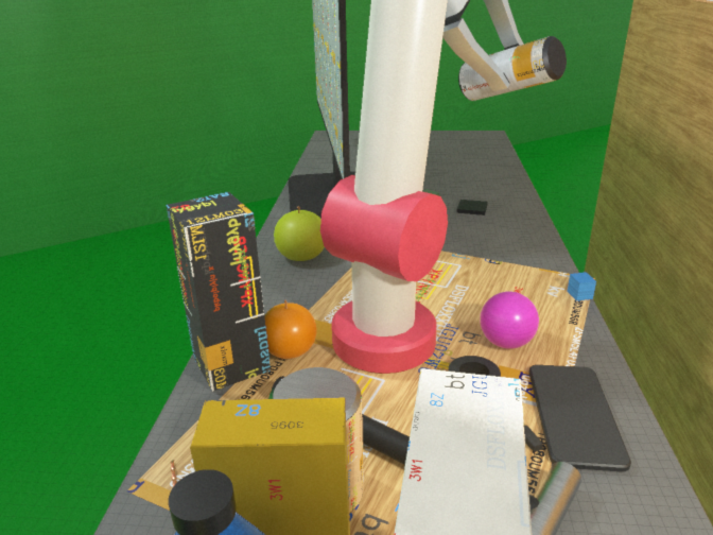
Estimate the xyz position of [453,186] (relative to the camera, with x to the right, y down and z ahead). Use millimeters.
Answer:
(196, -164, 1192)

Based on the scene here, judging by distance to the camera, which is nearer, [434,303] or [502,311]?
[502,311]

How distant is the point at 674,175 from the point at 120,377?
5.699ft

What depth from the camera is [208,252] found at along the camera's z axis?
1.872 ft

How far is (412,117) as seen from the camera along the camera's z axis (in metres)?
0.57

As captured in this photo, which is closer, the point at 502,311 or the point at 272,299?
the point at 502,311

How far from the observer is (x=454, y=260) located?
903mm

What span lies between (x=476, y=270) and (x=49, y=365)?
69.27 inches

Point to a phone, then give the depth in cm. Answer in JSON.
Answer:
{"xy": [577, 418], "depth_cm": 58.2}

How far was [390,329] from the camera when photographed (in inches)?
26.05

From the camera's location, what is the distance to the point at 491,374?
0.63 metres

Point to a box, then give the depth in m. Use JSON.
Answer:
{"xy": [221, 287], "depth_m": 0.593}

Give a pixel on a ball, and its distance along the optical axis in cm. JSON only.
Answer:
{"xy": [509, 320], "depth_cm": 66.1}

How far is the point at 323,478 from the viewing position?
1.101ft

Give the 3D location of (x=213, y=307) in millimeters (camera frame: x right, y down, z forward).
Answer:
(-145, 40, 598)

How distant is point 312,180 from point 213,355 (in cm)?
64.9

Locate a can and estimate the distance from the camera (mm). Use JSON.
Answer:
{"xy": [518, 68], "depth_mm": 741}

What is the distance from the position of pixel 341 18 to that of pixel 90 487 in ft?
4.63

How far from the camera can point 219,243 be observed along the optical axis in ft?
1.88

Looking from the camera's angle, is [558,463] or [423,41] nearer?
[558,463]

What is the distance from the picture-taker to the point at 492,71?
0.74m
